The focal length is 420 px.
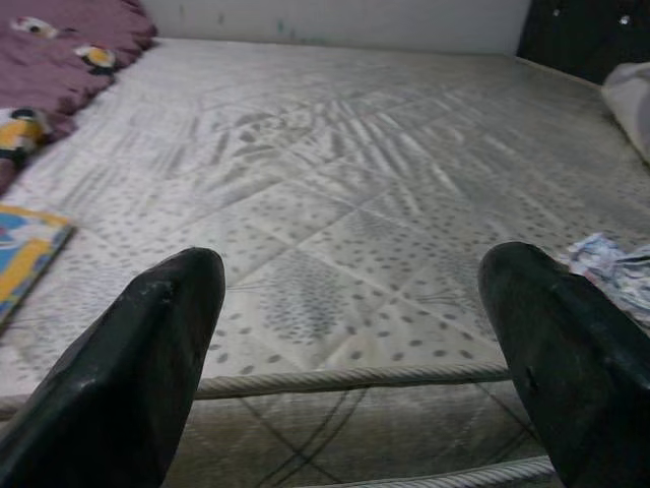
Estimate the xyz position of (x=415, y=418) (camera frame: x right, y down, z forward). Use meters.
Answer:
(0.055, 0.107, 0.253)

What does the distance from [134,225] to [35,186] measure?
146 millimetres

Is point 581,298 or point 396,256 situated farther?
point 396,256

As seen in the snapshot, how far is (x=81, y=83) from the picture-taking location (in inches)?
28.36

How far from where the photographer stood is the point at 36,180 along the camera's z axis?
44.8 cm

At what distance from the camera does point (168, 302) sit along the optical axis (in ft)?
0.228

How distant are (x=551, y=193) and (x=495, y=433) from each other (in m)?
0.345

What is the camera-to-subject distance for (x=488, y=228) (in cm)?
41.9

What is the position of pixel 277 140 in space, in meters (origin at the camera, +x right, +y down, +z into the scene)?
(-0.071, -0.149, 0.591)

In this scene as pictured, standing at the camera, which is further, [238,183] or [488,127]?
[488,127]

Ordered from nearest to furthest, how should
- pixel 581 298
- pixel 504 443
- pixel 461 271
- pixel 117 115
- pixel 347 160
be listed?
1. pixel 581 298
2. pixel 504 443
3. pixel 461 271
4. pixel 347 160
5. pixel 117 115

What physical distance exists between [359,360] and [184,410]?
0.652 ft

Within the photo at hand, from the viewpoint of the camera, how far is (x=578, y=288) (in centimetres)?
7.0

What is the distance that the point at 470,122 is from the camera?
0.739 metres

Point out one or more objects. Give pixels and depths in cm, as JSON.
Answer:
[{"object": "purple blanket", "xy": [61, 50], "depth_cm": 83.7}]

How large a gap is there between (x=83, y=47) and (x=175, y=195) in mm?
625

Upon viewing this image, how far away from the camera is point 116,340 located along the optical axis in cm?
6.1

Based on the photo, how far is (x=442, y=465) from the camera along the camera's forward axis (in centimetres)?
26.4
